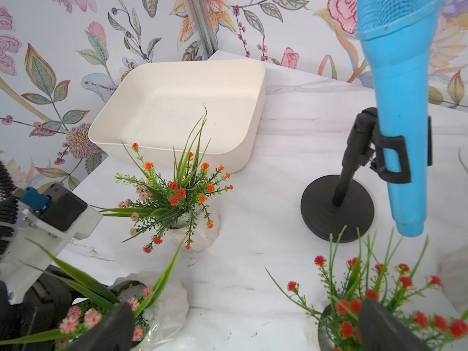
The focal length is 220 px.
Prompt: remaining TCP advance to the black stand located at x=336, y=211, in millimetres? No need to be exact. Number only.
Response: 246

Prompt: What two moves in the plane perpendicular to the gripper's axis would put the TCP in line with the blue microphone located at x=394, y=114, in millimetres? No need to be exact. Number only. Positive means left and down.
Response: [-120, -60]

Prompt: Left or right of the gripper: the black stand located at x=336, y=211?
Response: right

Prompt: What is the fingertip distance to the orange-flowered pot located at x=179, y=204, in millimetres? No need to be exact. Number only.
Response: 189

Prompt: How far away along the pointing direction is the blue microphone located at x=394, y=114 from the gripper fingertips, in millimetres? No need to be exact. Number only.
Response: 124

